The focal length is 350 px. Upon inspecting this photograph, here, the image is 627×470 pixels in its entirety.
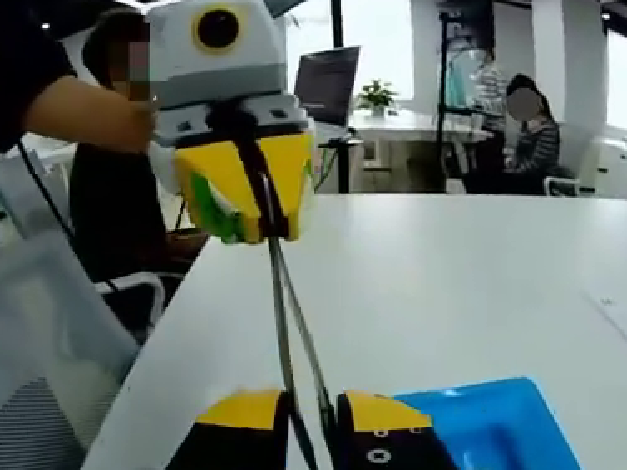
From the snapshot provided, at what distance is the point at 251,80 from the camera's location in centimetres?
18.3

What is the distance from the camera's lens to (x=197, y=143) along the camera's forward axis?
13.9 centimetres

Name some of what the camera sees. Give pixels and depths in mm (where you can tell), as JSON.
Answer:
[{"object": "blue container", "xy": [514, 460], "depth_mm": 193}, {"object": "thin metal tweezers", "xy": [283, 311]}]

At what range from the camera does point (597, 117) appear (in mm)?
3104

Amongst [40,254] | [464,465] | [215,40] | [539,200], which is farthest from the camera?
[539,200]

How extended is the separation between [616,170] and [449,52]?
6.744 ft

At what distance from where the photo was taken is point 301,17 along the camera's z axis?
3.97m

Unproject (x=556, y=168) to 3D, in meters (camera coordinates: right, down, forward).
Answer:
(1.509, -0.414, 1.782)

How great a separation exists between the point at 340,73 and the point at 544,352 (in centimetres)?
81.7

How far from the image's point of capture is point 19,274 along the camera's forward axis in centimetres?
24.1

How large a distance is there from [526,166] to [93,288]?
2.22m

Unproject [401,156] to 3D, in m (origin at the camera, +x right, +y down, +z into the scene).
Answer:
(0.777, -0.691, 2.985)

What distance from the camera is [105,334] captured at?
1.016ft

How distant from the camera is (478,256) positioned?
51.2 centimetres

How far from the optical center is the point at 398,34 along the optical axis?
3928mm

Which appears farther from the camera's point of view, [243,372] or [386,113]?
[386,113]

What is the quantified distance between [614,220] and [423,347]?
719 mm

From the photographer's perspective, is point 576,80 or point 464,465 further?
point 576,80
